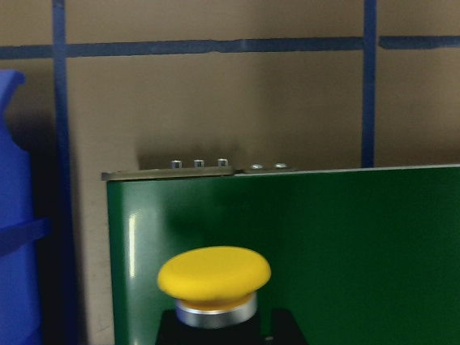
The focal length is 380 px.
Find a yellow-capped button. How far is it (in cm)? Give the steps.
Position in the image: (213, 278)
Edges: (158, 284), (270, 271)
Size in pixels = √((270 - 158)² + (284 - 271)²) = 113 px
Real size ≈ 4.5 cm
Depth = focal length · real size / size in pixels = 380 · 4.5 / 113 = 15.1 cm
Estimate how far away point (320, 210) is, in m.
0.24
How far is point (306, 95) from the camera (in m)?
0.30
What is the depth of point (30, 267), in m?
0.29
